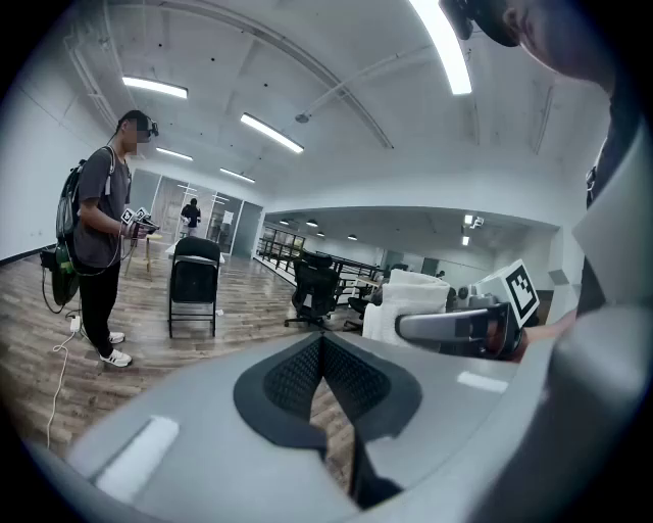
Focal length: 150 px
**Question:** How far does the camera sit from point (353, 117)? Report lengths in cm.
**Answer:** Roughly 223.7 cm.

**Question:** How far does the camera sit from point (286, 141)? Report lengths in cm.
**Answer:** Roughly 229.9 cm.

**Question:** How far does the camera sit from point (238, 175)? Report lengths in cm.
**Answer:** Roughly 439.9 cm.

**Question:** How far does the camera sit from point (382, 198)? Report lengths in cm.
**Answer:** Roughly 261.0 cm.

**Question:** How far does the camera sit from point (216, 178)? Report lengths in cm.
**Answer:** Roughly 443.2 cm.

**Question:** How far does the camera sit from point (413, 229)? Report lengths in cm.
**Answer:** Roughly 484.8 cm.

